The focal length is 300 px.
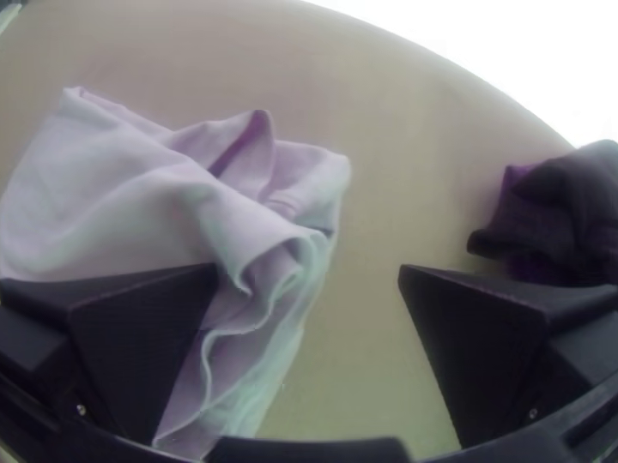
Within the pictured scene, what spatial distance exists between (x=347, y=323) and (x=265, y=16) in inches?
10.72

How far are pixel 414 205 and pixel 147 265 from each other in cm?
16.3

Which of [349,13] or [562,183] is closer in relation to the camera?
[562,183]

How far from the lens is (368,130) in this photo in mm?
201

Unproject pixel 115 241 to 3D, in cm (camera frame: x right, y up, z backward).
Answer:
(-8.4, -0.7, -10.9)

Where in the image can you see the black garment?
(584, 222)

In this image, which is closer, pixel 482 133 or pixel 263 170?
pixel 263 170

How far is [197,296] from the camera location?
8.9 centimetres

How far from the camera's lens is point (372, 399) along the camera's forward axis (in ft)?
0.547

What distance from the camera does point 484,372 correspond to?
0.184ft

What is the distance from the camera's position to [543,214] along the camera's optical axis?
0.449 ft

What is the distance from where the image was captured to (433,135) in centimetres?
20.1

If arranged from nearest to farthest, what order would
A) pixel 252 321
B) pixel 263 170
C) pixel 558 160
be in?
pixel 252 321 < pixel 263 170 < pixel 558 160

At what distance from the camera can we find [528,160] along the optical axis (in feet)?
0.649

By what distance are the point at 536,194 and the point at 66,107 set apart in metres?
0.326

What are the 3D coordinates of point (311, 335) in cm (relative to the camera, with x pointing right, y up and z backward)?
(0.1, -6.5, -17.5)

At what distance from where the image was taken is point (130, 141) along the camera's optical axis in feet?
0.414

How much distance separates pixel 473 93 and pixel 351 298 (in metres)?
0.201
